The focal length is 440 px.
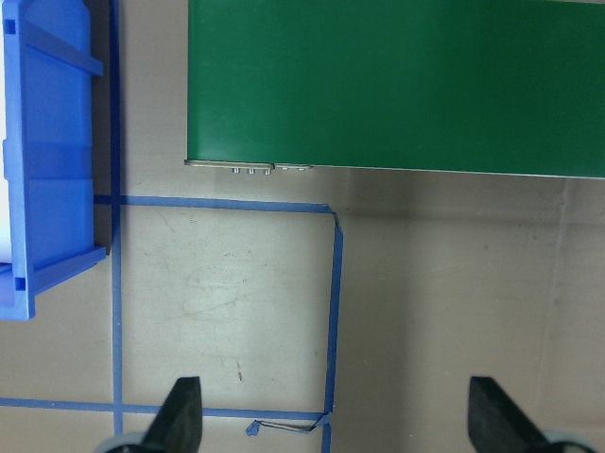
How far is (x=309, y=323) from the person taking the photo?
49.2 cm

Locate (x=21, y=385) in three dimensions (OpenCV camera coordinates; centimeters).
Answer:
(-33.2, 18.2, 50.4)

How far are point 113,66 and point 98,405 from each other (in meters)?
0.38

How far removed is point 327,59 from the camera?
378 mm

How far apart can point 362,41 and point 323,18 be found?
0.04m

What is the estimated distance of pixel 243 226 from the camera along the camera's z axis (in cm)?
46.9

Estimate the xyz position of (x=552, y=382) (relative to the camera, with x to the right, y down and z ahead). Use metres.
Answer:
(0.283, 0.182, 0.513)

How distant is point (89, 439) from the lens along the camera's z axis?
52.0 centimetres

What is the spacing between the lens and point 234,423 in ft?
1.69

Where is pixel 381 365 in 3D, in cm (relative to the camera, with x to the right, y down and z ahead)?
(8.1, 15.9, 50.5)

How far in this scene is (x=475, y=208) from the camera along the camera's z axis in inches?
18.38

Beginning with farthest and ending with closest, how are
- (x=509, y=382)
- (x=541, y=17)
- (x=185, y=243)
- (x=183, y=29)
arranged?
(x=509, y=382) → (x=185, y=243) → (x=183, y=29) → (x=541, y=17)

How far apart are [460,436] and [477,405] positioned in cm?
45.4

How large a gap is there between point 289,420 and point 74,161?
0.36m

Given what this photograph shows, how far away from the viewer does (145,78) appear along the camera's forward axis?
43.8 cm

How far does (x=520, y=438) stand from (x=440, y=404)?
44.6cm

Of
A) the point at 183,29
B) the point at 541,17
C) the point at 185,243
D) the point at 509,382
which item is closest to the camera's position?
the point at 541,17

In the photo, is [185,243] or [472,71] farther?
[185,243]

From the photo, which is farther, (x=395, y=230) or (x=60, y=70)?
(x=395, y=230)

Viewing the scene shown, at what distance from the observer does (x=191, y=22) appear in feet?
1.21

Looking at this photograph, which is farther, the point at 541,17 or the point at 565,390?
the point at 565,390

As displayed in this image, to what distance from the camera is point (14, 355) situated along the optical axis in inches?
19.57

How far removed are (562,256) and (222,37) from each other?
1.355 feet
